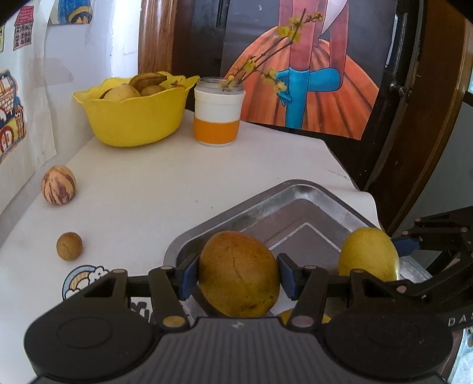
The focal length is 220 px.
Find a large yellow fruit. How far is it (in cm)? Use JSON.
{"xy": [239, 273], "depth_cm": 12.3}
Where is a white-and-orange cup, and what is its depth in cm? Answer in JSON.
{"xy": [217, 104], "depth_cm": 30.1}
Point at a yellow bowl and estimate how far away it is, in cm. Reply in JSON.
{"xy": [133, 122], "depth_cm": 26.7}
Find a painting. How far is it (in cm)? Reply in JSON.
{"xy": [330, 71], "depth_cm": 58.0}
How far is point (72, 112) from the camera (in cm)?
26.1
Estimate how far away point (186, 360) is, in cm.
4.1
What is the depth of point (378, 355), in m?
0.038
